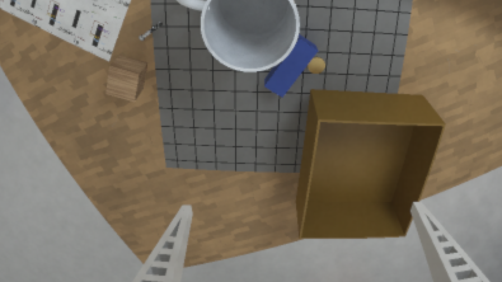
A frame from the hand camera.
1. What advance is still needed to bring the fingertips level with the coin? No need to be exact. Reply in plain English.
The gripper's remaining advance to be level with the coin is 318 mm.
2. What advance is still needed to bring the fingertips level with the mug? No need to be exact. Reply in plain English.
The gripper's remaining advance to be level with the mug is 318 mm.
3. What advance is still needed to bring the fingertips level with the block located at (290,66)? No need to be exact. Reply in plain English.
The gripper's remaining advance to be level with the block located at (290,66) is 299 mm.
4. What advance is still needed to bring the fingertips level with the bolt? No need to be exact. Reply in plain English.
The gripper's remaining advance to be level with the bolt is 315 mm.
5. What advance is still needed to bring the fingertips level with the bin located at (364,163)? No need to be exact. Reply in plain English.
The gripper's remaining advance to be level with the bin is 313 mm.
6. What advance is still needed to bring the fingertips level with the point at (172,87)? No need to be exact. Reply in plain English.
The gripper's remaining advance to be level with the point at (172,87) is 319 mm.
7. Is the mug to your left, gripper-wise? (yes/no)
yes
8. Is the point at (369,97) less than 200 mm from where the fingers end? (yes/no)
no
